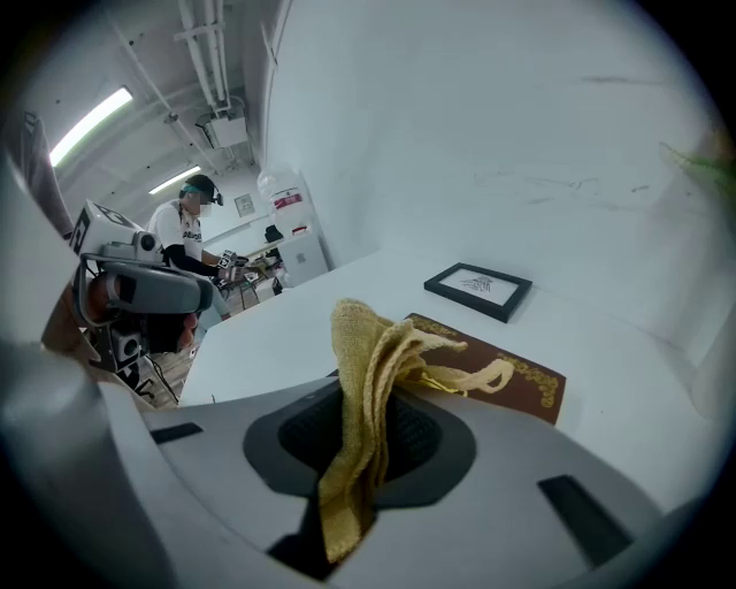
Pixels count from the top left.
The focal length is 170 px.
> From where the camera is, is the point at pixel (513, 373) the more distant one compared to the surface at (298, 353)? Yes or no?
no
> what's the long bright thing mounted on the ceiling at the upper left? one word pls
Light
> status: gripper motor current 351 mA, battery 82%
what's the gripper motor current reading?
The gripper motor current is 351 mA.
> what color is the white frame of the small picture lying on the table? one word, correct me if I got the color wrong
Black
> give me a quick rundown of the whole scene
A gripper is holding a yellow cloth over a white table, with a brown gold-patterned flat item and a small black picture frame lying on it. On the left, someone in a cap and white shirt is working at another table, and part of another gripper device is visible closer in. The room has white walls, ceiling pipes and long tube lights.
